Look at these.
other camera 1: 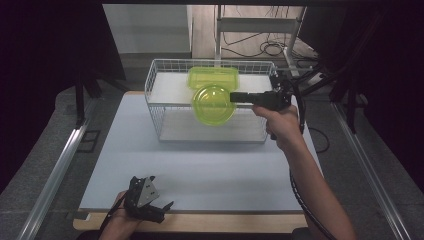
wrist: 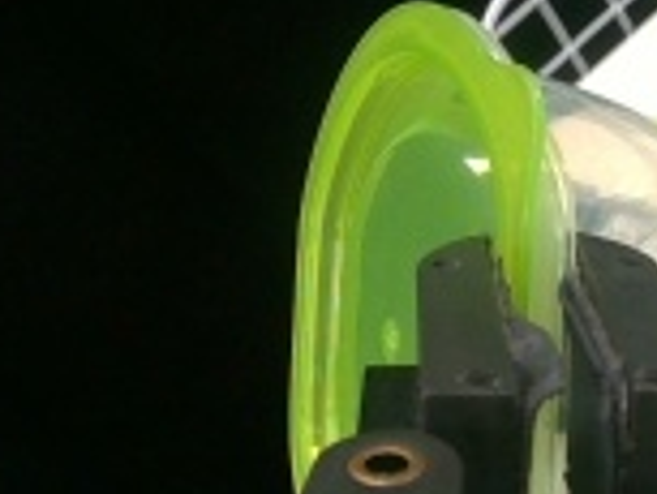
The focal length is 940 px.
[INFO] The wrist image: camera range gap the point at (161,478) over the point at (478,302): 1252 mm.
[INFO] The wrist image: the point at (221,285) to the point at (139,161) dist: 202 mm.
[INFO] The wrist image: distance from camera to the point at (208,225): 1250 mm.
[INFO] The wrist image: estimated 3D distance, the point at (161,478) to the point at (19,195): 449 mm.
